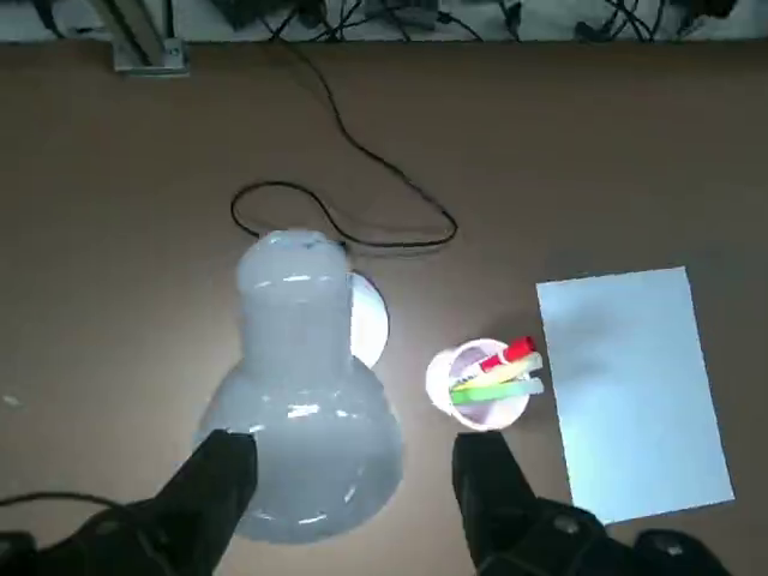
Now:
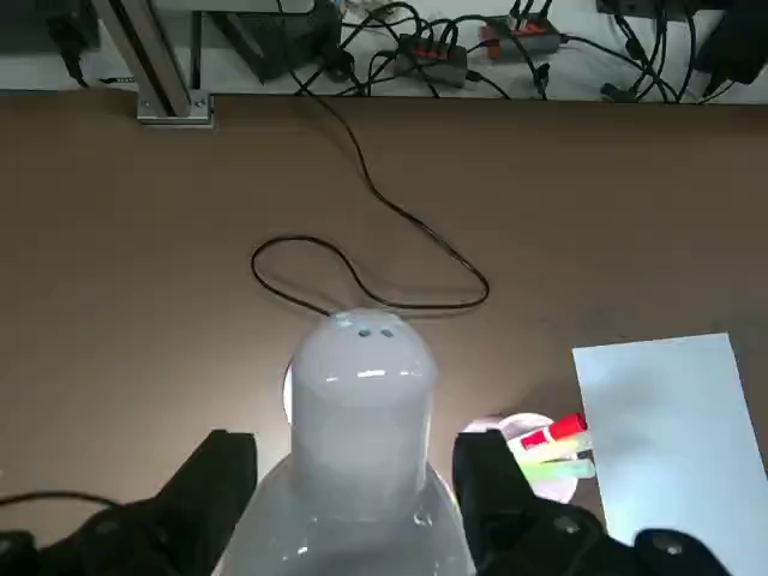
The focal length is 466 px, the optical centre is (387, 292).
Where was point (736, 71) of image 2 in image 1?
[710, 3]
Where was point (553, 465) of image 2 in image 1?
[509, 384]
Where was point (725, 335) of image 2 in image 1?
[682, 269]
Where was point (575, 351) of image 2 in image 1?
[539, 285]
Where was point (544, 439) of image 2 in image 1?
[499, 362]
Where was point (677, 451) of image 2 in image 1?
[630, 376]
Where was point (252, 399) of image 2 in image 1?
[237, 333]
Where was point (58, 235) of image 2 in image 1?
[47, 185]
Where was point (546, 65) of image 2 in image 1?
[517, 4]
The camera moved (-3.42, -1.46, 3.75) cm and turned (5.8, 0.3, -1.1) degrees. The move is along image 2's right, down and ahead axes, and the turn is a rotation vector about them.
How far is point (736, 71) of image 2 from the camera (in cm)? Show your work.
Match in image 1: (710, 3)
Lens distortion: small
With the camera's turn undone = (710, 3) rotated by (-5.8, -0.3, 1.1) degrees = (694, 71)
Shift in x = 694 - 736 = -42 px
Pixels from centre = 694 - 387 = 307 px
Depth = (focal length * move right - pixels from centre * move ahead) / shift = (466 * (-3.42) - 307 * 3.75) / (-42) = (-1593.72 - 1151.25) / (-42) = -2744.97 / (-42) = 65.4 cm
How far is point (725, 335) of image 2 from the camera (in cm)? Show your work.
Match in image 1: (682, 269)
Lens distortion: small
With the camera's turn undone = (682, 269) rotated by (-5.8, -0.3, 1.1) degrees = (679, 322)
Shift in x = 679 - 725 = -46 px
Pixels from centre = 679 - 387 = 292 px
Depth = (focal length * move right - pixels from centre * move ahead) / shift = (466 * (-3.42) - 292 * 3.75) / (-46) = (-1593.72 - 1095) / (-46) = -2688.72 / (-46) = 58.5 cm
